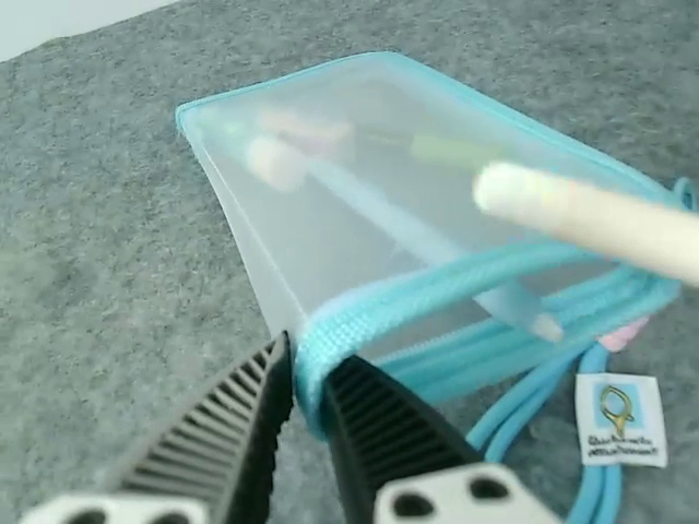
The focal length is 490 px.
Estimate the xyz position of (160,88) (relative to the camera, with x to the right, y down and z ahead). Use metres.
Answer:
(-0.109, -0.104, 0.288)

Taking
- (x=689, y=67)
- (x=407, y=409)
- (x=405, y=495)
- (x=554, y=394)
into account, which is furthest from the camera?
(x=689, y=67)

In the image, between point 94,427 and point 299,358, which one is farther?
point 94,427

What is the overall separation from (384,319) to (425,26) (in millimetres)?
230

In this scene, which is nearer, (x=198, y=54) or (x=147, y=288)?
(x=147, y=288)

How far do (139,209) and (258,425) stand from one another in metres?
0.184

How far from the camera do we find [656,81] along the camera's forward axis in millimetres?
221

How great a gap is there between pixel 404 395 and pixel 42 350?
0.184 metres

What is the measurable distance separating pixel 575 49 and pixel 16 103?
0.321m

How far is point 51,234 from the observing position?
0.245 metres

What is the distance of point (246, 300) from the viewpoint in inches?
8.19

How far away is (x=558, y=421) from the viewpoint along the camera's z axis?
164 mm

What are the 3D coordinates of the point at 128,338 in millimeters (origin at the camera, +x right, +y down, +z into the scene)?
(-93, 31, 210)

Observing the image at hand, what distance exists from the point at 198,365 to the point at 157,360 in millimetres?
18

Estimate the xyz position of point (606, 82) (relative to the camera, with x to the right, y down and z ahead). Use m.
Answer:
(0.122, -0.087, 0.233)

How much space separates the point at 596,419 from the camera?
0.162 m

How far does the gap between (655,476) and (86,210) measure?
0.864ft

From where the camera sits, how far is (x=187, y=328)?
207 millimetres

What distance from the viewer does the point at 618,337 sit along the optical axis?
170 mm

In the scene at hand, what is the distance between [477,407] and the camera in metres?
0.171

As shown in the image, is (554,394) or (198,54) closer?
(554,394)

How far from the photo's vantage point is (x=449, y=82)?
10.22 inches

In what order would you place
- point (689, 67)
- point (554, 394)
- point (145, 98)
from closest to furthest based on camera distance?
point (554, 394) < point (689, 67) < point (145, 98)
